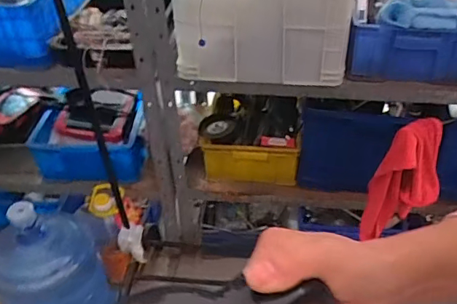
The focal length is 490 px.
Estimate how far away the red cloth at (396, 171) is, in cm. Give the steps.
Edges: (441, 121), (361, 240)
Actual size: about 33.8 cm
Size in the image = sqrt((441 - 361)^2 + (240 - 121)^2) = 143 px
Depth = focal length * actual size / size in the image = 490 * 33.8 / 143 = 115.8 cm
